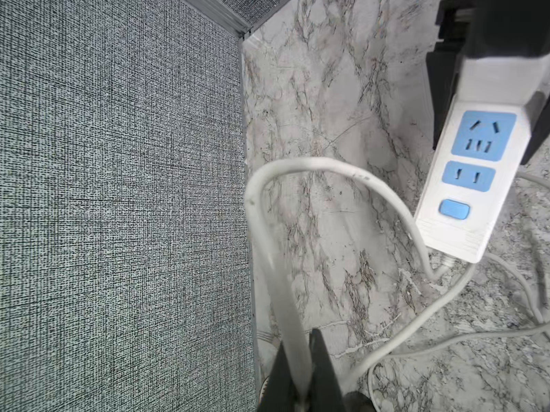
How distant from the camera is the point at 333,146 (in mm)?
457

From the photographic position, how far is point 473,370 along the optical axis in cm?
29.3

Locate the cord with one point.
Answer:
(320, 165)

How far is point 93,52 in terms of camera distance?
461 mm

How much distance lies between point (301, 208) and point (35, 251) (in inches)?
17.50

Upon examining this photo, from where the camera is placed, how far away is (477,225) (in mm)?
164

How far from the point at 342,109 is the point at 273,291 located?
44.7cm

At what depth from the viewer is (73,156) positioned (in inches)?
16.92

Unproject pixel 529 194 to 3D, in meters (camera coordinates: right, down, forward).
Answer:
(0.324, -0.014, 0.263)

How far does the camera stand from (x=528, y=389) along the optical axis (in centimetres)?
25.6

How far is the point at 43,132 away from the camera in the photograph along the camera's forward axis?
16.09 inches

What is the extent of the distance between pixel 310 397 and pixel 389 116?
0.421 meters

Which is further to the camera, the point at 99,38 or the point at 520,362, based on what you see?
the point at 99,38

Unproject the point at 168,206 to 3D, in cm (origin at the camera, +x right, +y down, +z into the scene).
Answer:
(-22.8, 0.1, 52.9)

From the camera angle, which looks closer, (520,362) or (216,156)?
(520,362)

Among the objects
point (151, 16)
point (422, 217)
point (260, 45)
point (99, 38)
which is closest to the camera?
point (422, 217)

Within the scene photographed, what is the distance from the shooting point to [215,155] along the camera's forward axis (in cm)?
61.4

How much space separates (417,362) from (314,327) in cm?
19.5
